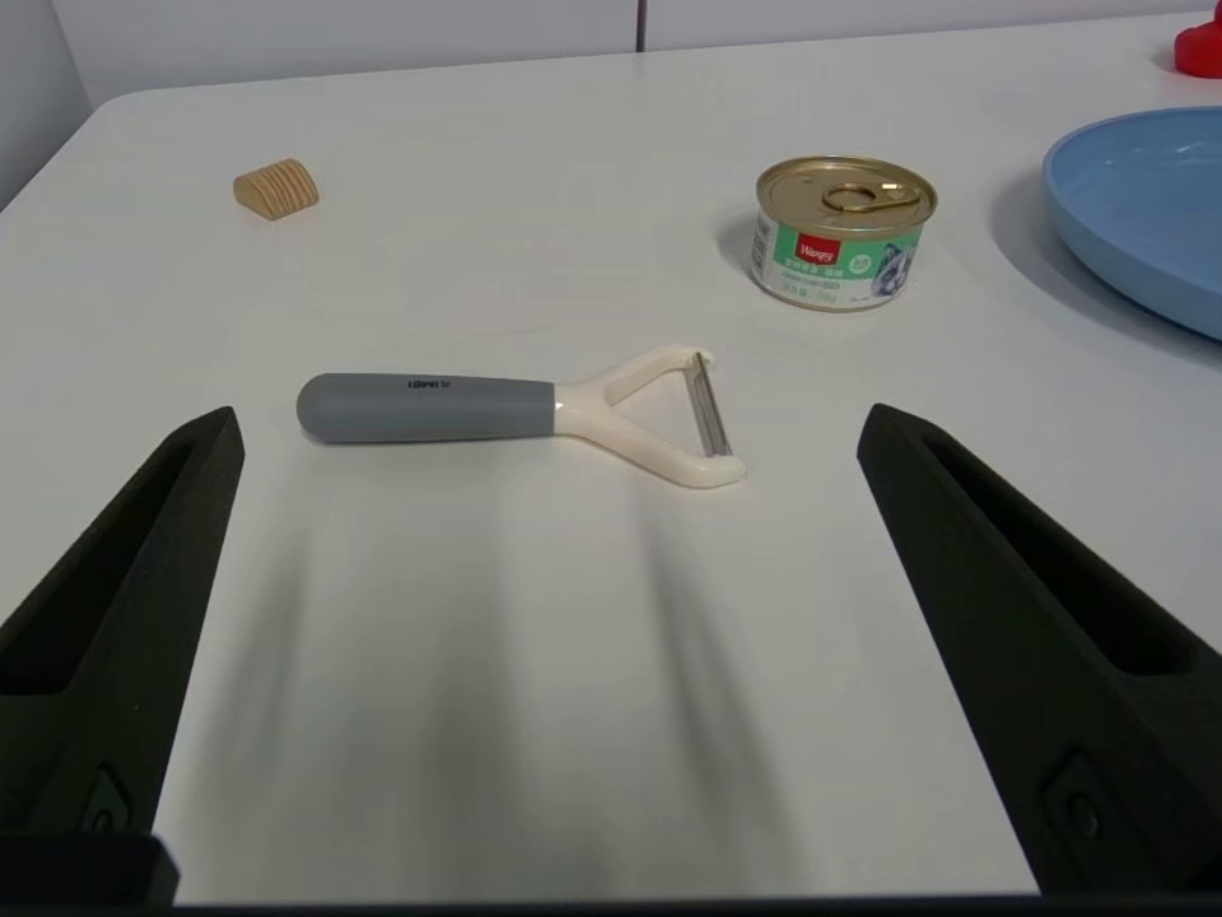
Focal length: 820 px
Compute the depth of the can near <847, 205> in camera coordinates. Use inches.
12.3 in.
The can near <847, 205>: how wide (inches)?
2.2 in.
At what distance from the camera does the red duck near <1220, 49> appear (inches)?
18.0 in.
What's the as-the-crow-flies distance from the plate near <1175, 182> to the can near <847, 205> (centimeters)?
17.9 cm.
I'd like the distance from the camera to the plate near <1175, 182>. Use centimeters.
36.3 cm.
